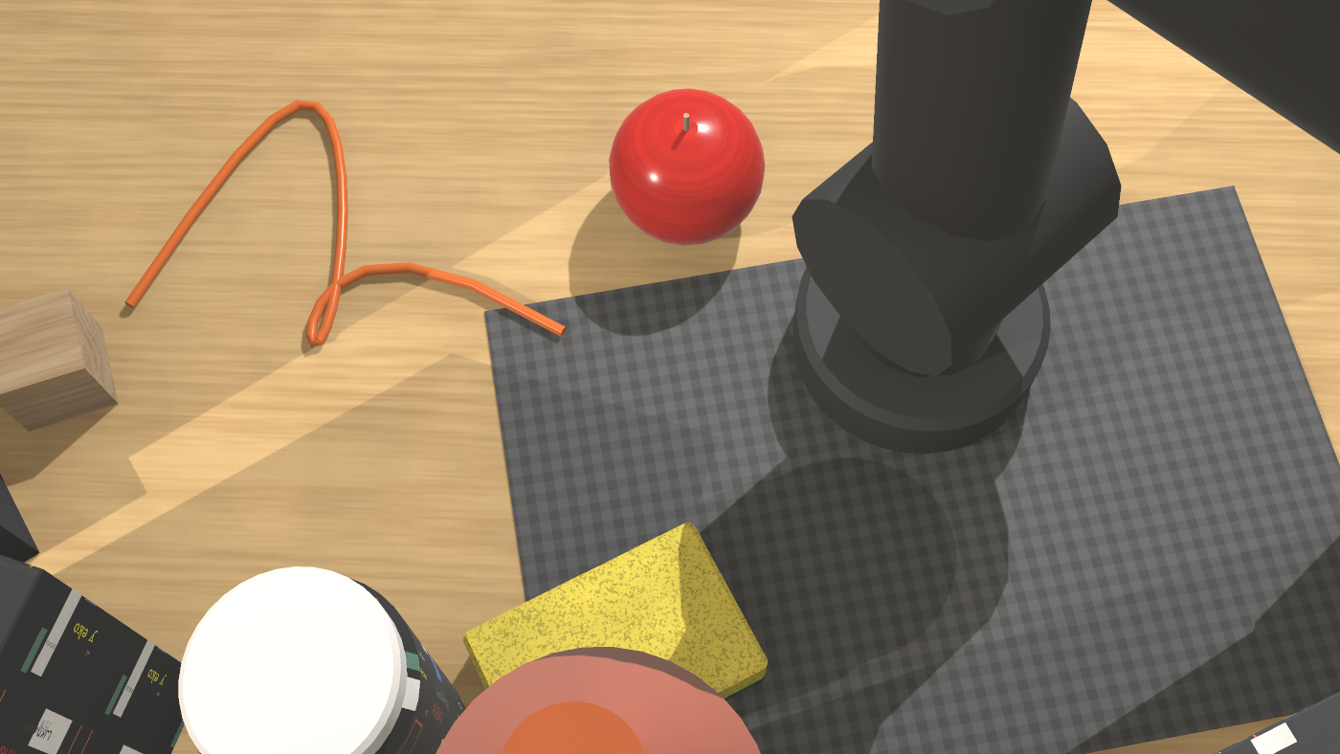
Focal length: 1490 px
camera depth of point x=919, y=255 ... 51cm
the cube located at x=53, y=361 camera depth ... 63cm
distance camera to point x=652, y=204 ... 65cm
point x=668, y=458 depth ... 65cm
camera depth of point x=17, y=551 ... 63cm
